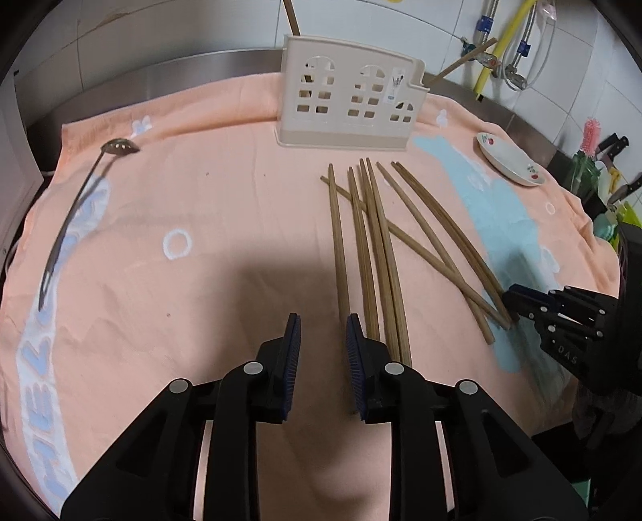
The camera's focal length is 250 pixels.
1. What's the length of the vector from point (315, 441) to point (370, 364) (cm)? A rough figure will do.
8 cm
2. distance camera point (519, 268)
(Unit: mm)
229 mm
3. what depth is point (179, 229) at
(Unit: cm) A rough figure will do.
18 cm
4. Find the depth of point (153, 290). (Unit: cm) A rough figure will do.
15 cm
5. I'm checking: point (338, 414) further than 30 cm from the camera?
no
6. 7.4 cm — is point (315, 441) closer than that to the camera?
no
